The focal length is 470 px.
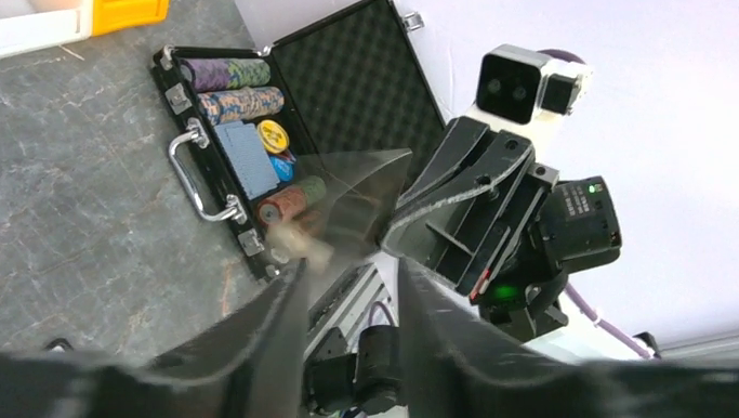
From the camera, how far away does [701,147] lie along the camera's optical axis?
2.201 ft

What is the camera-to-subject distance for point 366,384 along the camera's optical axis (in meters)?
0.522

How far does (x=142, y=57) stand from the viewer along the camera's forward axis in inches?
20.75

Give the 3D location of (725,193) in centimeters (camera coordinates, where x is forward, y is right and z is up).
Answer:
(68.3, 51.3, 2.3)

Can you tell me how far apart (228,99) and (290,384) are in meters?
0.511

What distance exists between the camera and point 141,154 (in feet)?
1.571

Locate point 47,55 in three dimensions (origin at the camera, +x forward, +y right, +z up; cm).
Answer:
(42.0, -29.6, 14.1)

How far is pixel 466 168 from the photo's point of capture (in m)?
0.273

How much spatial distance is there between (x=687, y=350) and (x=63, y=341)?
0.845 metres

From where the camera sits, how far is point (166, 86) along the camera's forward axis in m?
0.523

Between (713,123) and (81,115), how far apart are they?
0.783 metres

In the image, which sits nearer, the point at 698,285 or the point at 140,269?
the point at 140,269

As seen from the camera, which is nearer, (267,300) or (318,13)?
(267,300)

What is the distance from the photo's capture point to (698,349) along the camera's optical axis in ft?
2.424

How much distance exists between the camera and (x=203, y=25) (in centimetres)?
65.6

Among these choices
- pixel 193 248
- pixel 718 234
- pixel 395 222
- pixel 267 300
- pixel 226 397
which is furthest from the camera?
pixel 718 234

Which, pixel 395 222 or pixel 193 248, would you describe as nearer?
pixel 395 222

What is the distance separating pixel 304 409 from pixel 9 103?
1.406ft

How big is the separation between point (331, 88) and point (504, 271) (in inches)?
17.82

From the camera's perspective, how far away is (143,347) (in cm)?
40.6

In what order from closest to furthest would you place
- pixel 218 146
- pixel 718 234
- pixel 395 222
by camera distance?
pixel 395 222
pixel 218 146
pixel 718 234

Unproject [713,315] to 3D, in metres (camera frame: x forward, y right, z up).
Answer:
(0.741, 0.540, -0.168)

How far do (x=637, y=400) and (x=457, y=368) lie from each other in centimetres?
3.9
